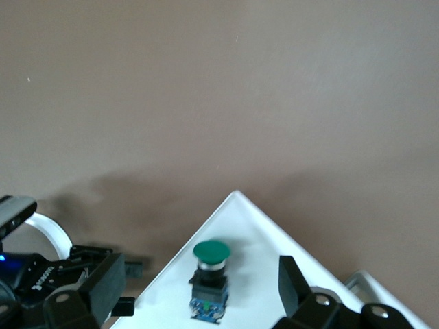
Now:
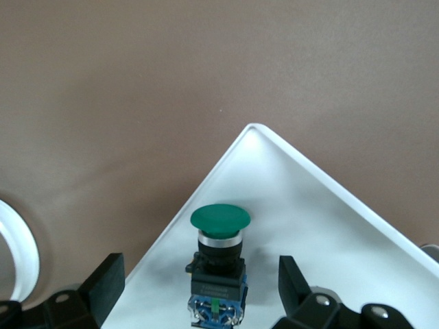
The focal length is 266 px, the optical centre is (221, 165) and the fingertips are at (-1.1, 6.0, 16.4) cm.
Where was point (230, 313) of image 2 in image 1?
[215, 311]
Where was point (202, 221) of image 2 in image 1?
[200, 252]
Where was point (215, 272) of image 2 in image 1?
[207, 284]
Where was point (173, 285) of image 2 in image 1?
[179, 292]
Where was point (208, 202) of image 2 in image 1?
[204, 239]
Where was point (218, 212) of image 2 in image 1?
[210, 247]
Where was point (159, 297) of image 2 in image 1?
[169, 299]
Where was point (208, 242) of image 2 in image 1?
[204, 266]
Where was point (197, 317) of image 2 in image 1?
[195, 312]
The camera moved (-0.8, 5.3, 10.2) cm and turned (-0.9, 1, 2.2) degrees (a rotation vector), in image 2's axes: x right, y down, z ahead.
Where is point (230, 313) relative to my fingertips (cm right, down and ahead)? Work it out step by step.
Match in image 1: (215, 311)
Lens distortion: small, but the point shifts too little to triangulate reliably
Depth ≈ 17.8 cm
Right of the camera = (x - centre x) · depth / focal length = (230 - 221) · 17.8 / 266 = 0.6 cm
Down from the camera = (y - centre y) · depth / focal length = (313 - 165) · 17.8 / 266 = 9.9 cm
From the fingertips = (right, down, depth) - fingertips = (0.6, 9.9, 17.8) - (-1.1, 6.0, 16.4) = (1.7, 3.9, 1.4) cm
Would the fingertips close on that exact spot? no
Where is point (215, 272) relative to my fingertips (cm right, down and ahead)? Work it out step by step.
Match in image 1: (207, 284)
Lens distortion: small, but the point shifts too little to triangulate reliably
Depth ≈ 17.6 cm
Right of the camera = (x - centre x) · depth / focal length = (215 - 221) · 17.6 / 266 = -0.4 cm
Down from the camera = (y - centre y) · depth / focal length = (272 - 165) · 17.6 / 266 = 7.1 cm
From the fingertips = (right, down, depth) - fingertips = (-0.4, 7.1, 17.6) - (-1.1, 6.0, 16.4) = (0.7, 1.1, 1.2) cm
Would the fingertips close on that exact spot? maybe
